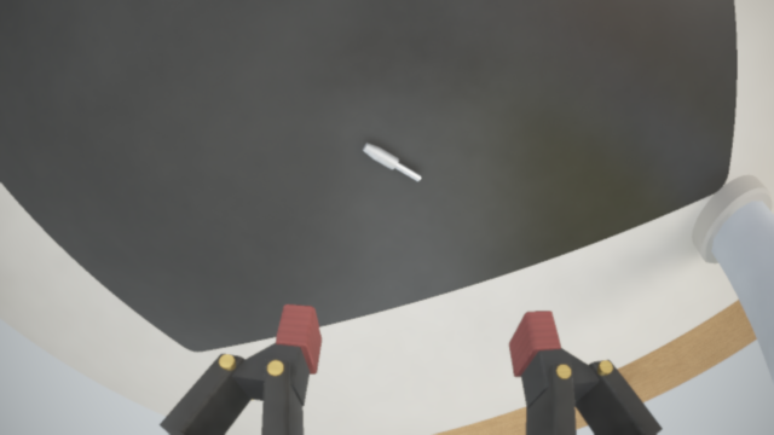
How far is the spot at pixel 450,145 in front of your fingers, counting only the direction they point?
~4.6 in
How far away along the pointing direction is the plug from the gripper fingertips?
~4.3 in
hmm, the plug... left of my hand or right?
left
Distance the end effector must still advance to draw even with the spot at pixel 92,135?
~4.5 in
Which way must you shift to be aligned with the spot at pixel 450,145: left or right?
right
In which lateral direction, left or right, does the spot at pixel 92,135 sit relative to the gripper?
left
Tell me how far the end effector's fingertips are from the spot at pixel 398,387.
~14.1 in
